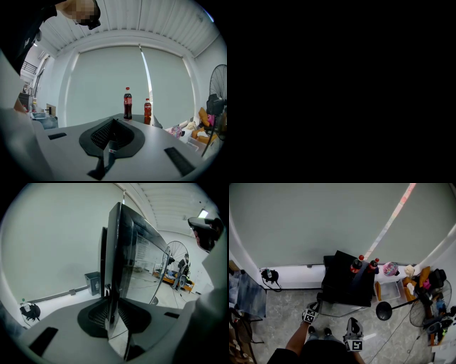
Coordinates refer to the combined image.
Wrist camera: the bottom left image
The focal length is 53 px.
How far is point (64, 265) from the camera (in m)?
0.445
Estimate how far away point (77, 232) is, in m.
0.414
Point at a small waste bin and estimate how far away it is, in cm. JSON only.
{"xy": [92, 283], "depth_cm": 59.6}
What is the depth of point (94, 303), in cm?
7.1
